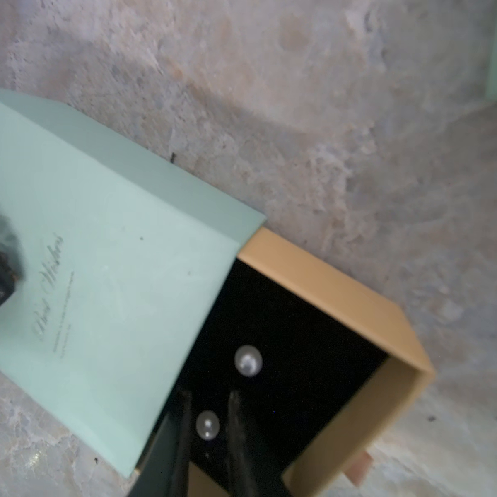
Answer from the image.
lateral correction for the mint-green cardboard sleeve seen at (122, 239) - Left.
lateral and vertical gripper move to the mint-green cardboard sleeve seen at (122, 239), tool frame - 25 millimetres left, then 56 millimetres up.
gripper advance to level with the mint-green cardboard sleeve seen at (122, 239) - 7 millimetres.
